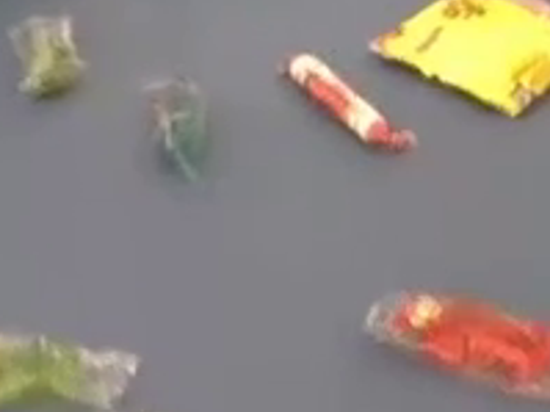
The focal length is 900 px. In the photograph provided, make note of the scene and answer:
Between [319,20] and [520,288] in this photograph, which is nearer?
[520,288]

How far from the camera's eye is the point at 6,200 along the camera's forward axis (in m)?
0.396

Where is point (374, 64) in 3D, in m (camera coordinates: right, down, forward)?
(0.045, -0.068, 0.476)

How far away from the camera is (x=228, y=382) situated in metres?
0.319

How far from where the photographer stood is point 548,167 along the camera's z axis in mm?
413

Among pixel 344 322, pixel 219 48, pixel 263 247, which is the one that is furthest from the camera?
pixel 219 48

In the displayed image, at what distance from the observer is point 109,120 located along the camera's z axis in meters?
0.442

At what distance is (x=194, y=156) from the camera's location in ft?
1.366

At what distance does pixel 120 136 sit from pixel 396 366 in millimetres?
180

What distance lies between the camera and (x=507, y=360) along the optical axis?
1.065ft

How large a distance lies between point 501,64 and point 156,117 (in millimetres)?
162

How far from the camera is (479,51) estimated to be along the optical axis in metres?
0.472

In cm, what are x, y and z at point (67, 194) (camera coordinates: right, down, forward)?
(-9.3, -0.6, 39.9)

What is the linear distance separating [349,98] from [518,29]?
0.329ft

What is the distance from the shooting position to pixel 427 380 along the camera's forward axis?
32.3cm

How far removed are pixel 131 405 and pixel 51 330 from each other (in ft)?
0.163

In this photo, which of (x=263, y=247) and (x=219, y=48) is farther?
(x=219, y=48)

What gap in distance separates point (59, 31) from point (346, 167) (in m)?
0.185

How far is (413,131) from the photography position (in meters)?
0.433

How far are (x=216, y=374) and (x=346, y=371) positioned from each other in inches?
1.77

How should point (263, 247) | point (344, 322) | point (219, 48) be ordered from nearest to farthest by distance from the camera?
1. point (344, 322)
2. point (263, 247)
3. point (219, 48)

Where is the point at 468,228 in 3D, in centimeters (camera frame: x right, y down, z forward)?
(7.3, 1.0, 38.3)
